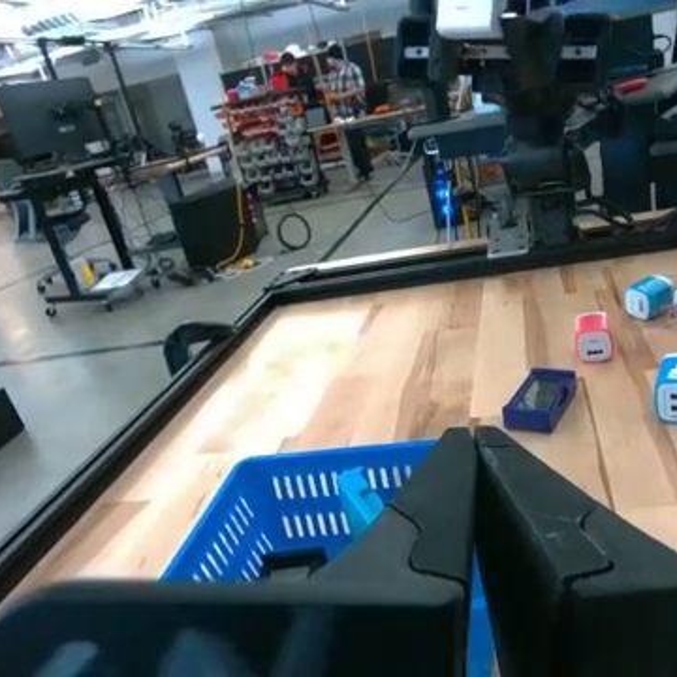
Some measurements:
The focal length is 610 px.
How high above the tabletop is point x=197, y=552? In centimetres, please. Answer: approx. 5.2 centimeters
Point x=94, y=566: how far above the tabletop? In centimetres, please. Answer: approx. 0.0 centimeters
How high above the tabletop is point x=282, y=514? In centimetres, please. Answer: approx. 2.7 centimeters
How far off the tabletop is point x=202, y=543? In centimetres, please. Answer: approx. 5.3 centimeters
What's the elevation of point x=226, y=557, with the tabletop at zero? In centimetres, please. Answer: approx. 3.7 centimeters
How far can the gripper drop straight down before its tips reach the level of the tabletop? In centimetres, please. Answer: approx. 17.8 centimeters
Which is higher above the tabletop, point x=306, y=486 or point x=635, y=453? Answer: point x=306, y=486
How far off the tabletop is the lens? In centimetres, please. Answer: approx. 24.2 centimeters
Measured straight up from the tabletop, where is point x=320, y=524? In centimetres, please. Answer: approx. 1.8 centimeters
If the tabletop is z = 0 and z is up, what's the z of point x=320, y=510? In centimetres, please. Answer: approx. 2.7 centimeters
